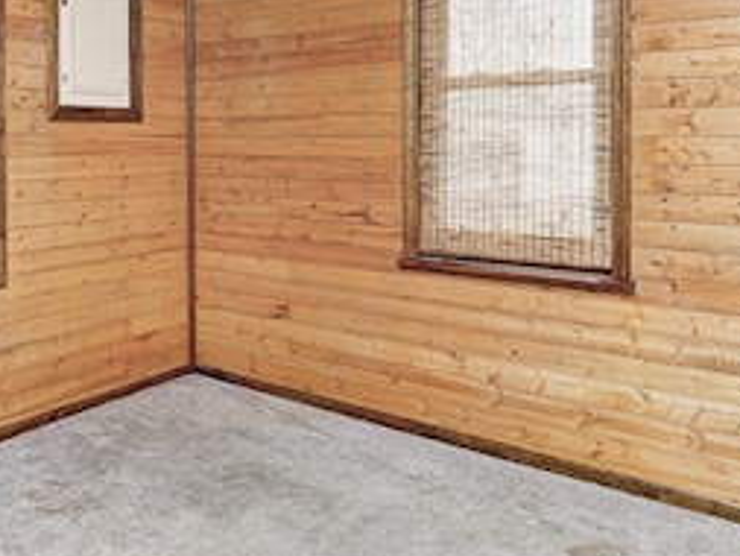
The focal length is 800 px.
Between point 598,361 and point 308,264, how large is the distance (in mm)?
1354

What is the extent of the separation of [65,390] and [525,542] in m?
2.04

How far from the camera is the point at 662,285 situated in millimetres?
2968

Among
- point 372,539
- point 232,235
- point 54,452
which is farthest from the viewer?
point 232,235

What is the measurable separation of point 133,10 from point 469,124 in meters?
1.72

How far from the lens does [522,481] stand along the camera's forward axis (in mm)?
3176

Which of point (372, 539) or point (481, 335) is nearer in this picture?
point (372, 539)

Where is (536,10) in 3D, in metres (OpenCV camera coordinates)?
(0.64, -1.06, 3.10)

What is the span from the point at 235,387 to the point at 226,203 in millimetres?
919

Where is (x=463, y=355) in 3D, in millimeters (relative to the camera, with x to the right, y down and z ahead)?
(357, 287, 3433)

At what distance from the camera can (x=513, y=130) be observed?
3231 millimetres

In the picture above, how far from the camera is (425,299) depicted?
3507 mm

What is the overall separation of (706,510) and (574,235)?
991 mm

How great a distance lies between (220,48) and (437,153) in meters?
1.31

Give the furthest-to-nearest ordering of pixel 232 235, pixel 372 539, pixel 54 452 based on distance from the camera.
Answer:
1. pixel 232 235
2. pixel 54 452
3. pixel 372 539

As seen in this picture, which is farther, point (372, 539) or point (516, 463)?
point (516, 463)

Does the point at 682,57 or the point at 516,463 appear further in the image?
the point at 516,463

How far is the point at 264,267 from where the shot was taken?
13.0 ft

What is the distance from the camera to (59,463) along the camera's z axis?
3095 millimetres

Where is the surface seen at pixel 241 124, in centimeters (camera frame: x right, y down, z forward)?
(-66, -78, 391)

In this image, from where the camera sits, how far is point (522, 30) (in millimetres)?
3143

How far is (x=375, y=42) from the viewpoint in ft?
11.4

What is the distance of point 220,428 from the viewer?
3.53 meters
